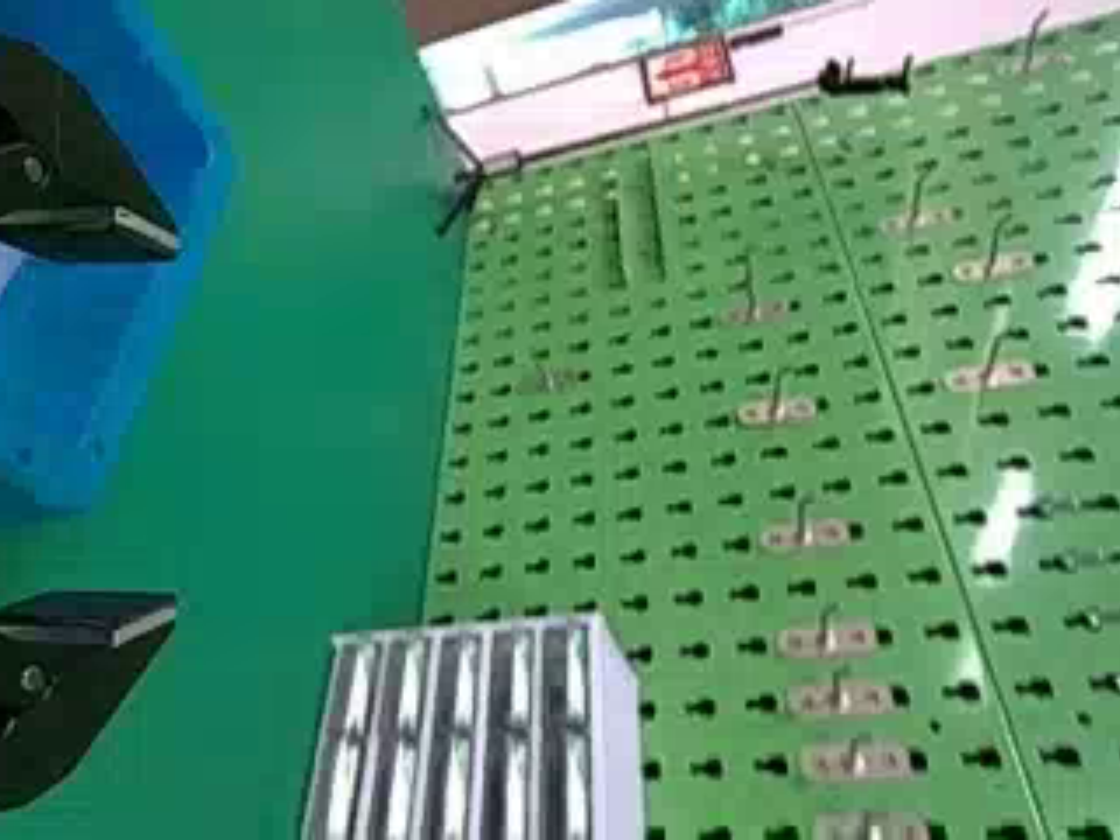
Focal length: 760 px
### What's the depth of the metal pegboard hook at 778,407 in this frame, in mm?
789 mm.

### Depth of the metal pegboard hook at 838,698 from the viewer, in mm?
608 mm.

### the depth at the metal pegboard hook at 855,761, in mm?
577 mm.

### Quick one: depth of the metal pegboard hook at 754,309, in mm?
882 mm.

